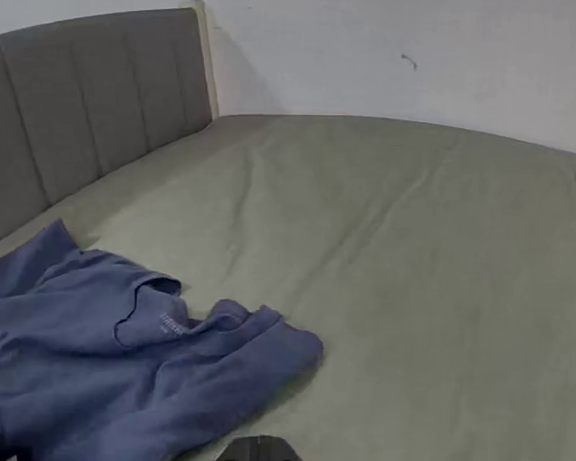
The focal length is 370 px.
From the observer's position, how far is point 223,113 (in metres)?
1.145

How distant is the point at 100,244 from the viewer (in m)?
0.450

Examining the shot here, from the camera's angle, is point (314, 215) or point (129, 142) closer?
point (314, 215)

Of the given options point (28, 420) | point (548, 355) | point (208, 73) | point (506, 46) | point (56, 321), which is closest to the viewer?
point (28, 420)

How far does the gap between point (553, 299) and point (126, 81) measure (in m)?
0.877

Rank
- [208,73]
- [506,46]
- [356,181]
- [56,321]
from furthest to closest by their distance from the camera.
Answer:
1. [208,73]
2. [506,46]
3. [356,181]
4. [56,321]

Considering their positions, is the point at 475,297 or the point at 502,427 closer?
the point at 502,427

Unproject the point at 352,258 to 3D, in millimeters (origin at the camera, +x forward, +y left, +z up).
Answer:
(381, -68, -28)

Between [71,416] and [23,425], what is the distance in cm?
4.0

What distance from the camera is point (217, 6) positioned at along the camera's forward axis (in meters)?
0.972

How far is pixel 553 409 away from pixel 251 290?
28.1 centimetres

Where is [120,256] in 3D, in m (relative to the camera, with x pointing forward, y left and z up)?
(0.413, 0.202, -0.027)

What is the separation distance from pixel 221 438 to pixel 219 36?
1.102 meters

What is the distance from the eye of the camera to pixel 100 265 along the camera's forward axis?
1.291 feet

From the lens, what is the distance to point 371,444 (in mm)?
200

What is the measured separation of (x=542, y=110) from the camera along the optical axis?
30.75 inches

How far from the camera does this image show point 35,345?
0.282m

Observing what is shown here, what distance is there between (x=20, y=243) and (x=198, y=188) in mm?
313

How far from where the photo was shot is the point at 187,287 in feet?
1.155

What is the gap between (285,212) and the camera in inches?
18.96

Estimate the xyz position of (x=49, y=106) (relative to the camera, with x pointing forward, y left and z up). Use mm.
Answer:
(580, 440, 253)

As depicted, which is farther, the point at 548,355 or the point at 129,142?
the point at 129,142

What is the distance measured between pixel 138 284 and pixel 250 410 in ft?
0.591
